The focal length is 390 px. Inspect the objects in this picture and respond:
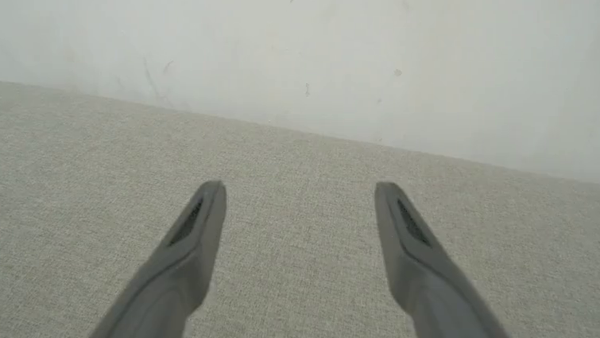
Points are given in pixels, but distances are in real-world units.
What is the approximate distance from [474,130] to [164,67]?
0.474 metres

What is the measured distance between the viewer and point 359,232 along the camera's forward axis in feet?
1.033

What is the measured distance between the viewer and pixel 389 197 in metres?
0.102

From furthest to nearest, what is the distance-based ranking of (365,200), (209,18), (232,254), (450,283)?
1. (209,18)
2. (365,200)
3. (232,254)
4. (450,283)

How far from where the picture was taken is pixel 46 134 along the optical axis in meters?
0.404

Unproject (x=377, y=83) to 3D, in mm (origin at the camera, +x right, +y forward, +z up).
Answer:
(108, 542, 118)

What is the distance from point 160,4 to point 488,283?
20.85 inches

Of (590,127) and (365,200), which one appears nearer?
(365,200)

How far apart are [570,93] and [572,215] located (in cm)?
20.6

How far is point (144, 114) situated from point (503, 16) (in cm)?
44.1

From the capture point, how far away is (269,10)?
0.516 meters

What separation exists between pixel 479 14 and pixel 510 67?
8.1 centimetres

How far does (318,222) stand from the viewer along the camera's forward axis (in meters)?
0.322

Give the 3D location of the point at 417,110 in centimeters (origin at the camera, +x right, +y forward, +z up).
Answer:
(16.6, 55.2, 8.2)

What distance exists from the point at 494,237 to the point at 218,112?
0.451 meters

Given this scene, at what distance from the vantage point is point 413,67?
517 mm

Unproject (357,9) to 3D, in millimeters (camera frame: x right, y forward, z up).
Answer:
(73, 487, 203)

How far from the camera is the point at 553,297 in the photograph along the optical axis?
0.281 metres

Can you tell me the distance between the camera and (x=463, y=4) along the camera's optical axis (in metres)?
0.455

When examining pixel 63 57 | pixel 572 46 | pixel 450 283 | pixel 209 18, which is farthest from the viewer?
pixel 63 57

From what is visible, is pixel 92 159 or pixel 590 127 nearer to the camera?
pixel 92 159

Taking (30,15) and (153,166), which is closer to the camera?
(153,166)

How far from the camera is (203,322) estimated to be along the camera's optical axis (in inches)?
9.57
